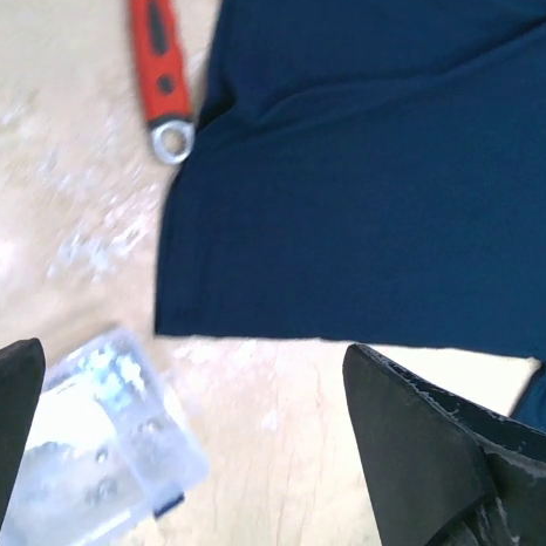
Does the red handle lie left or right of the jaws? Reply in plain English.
To reach the red handle, the hand has to go left.
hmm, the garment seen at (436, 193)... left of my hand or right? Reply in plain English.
To center on the garment seen at (436, 193), the arm must translate right.
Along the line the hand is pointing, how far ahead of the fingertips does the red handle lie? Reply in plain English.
Only counting the approach direction, the red handle is forward of the fingertip plane by 0.288 metres.
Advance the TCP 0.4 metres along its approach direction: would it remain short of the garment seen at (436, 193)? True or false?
false
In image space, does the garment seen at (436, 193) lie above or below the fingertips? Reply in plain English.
The garment seen at (436, 193) appears above the fingertips in the photo.
